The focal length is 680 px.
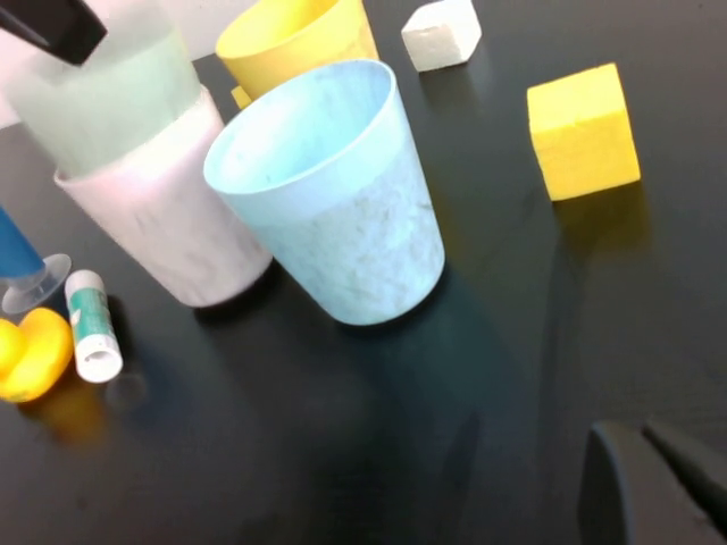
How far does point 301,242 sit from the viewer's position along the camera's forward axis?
22.4 centimetres

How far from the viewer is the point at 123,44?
0.793 ft

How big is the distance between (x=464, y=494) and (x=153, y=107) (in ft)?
0.56

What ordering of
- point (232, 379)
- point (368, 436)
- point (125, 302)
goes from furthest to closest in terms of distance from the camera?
1. point (125, 302)
2. point (232, 379)
3. point (368, 436)

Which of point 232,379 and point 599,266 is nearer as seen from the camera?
point 599,266

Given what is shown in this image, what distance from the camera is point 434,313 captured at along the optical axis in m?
0.25

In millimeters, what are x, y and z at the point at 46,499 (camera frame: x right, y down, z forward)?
(-123, 87, 275)

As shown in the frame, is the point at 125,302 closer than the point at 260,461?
No

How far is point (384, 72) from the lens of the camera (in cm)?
22.7

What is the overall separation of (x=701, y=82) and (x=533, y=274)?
11.0 cm

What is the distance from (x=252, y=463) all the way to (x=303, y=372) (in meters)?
0.04

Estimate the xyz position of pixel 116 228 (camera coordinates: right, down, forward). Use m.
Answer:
(-0.093, -0.021, 0.270)

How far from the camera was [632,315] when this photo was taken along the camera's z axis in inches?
8.39

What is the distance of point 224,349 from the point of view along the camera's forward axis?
28.9cm

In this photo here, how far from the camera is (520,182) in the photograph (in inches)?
10.97

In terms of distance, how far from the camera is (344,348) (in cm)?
25.8

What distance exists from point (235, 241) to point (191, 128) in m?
0.05

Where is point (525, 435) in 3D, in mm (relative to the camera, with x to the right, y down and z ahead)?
(50, 45, 201)

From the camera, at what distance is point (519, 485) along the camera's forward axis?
0.628 feet

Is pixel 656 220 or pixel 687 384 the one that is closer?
pixel 687 384

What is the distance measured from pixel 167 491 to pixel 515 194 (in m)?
0.17

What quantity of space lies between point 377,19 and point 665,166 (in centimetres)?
25.8

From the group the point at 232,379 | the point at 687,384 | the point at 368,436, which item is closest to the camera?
the point at 687,384
